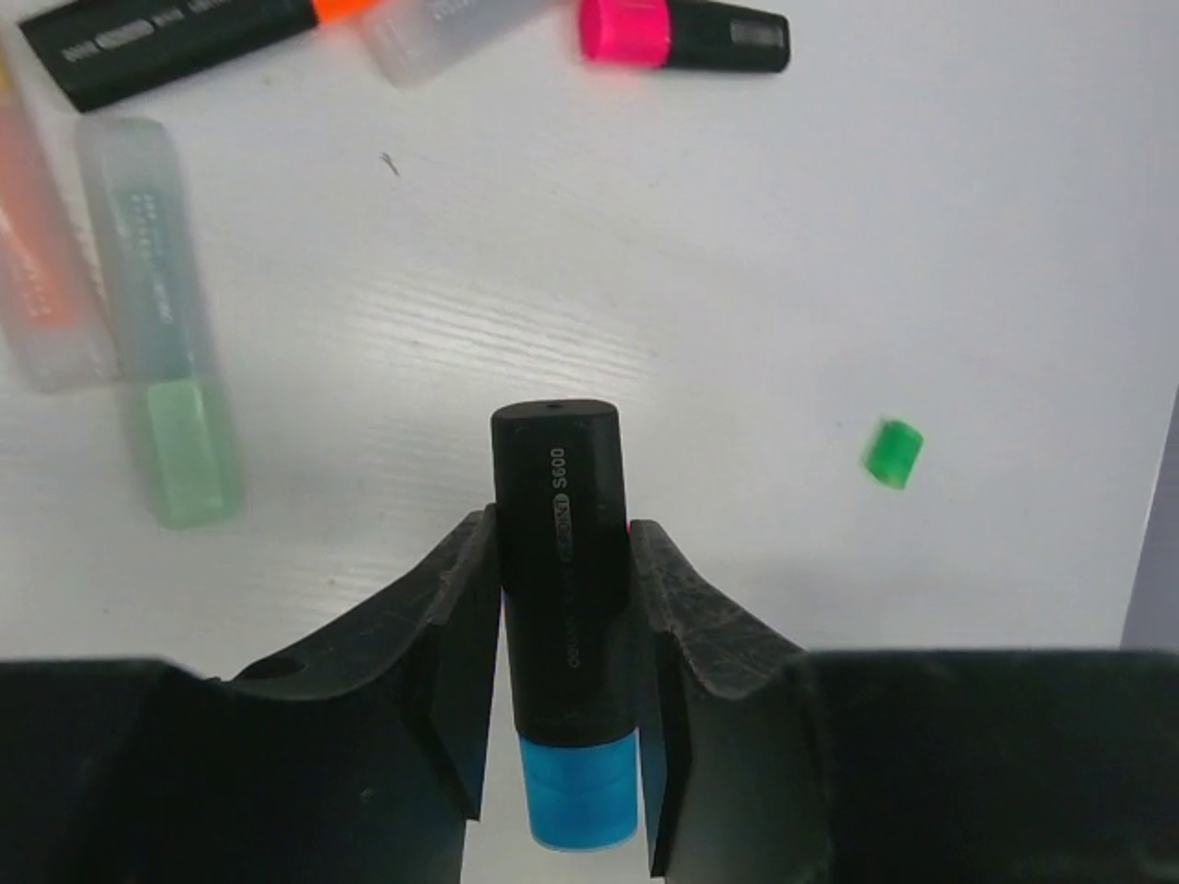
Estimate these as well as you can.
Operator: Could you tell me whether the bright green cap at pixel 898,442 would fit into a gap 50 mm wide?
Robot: yes
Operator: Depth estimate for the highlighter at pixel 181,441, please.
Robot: Looks like 21.0 cm.
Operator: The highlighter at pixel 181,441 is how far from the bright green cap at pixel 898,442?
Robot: Somewhere around 34.2 cm.
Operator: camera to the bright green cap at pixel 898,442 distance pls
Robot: It's about 39.4 cm away.
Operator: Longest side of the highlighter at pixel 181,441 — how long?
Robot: That's around 11.6 cm.
